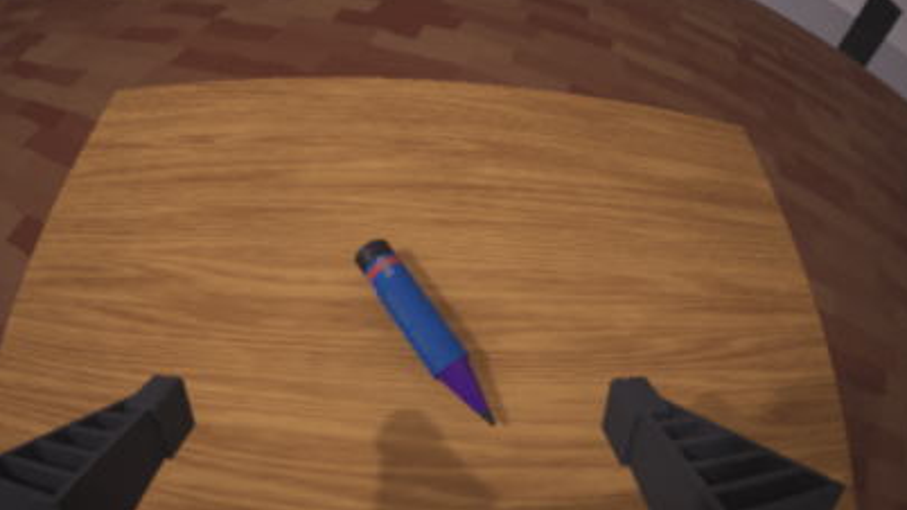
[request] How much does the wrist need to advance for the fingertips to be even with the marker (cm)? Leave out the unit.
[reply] 8.2
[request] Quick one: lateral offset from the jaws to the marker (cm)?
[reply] 0.6 to the right
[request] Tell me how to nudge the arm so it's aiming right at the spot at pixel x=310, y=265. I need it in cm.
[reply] 4.8 to the left, then 0.2 up
